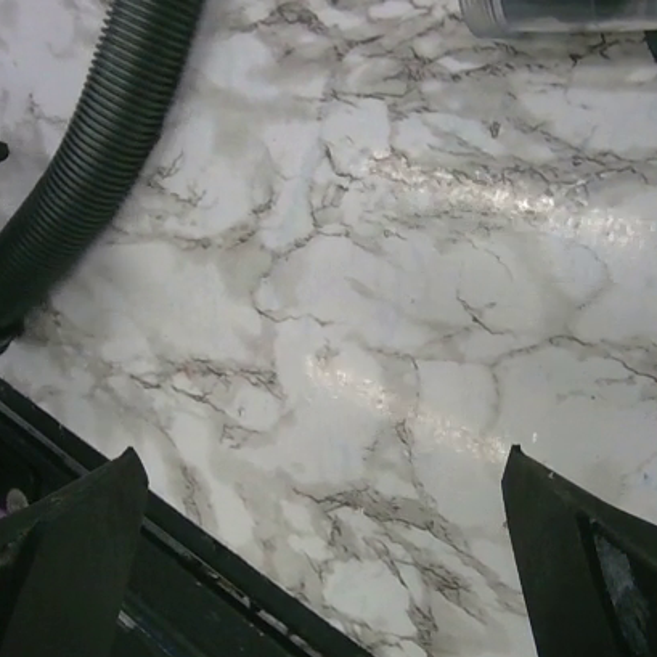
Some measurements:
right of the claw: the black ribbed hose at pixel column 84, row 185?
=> Nope.
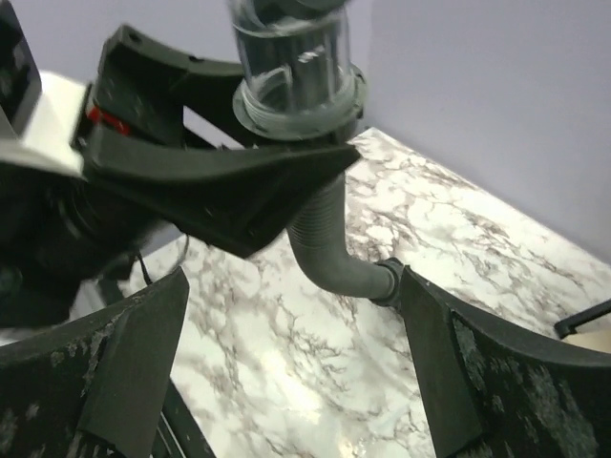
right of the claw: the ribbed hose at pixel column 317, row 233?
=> Yep.
